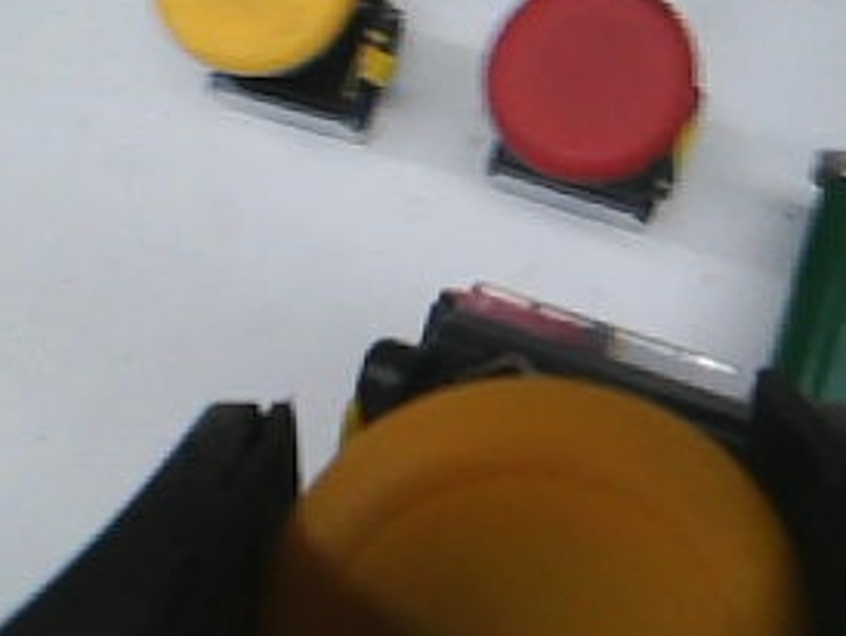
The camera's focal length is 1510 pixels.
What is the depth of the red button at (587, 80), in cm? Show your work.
Real size ≈ 3.7 cm
Edges: (489, 80), (696, 80)
Size in the image = 696 − 489 = 207 px
Depth = focal length × real size / size in the image = 1510 × 3.7 / 207 = 27.0 cm
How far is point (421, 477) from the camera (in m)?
0.104
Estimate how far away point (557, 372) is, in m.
0.145
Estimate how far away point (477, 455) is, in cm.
10.4
